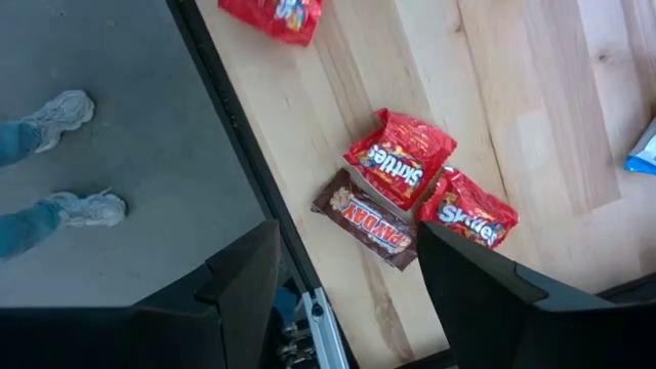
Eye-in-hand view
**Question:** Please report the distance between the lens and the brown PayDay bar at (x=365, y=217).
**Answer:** ~262 millimetres.

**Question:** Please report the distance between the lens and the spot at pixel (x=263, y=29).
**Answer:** ~251 millimetres.

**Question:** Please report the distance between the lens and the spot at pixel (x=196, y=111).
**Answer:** ~1073 millimetres.

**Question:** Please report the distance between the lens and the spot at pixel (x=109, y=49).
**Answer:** ~1033 millimetres.

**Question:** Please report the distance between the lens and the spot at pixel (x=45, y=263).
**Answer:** ~1169 millimetres.

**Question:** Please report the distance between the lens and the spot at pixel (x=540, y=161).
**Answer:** ~281 millimetres.

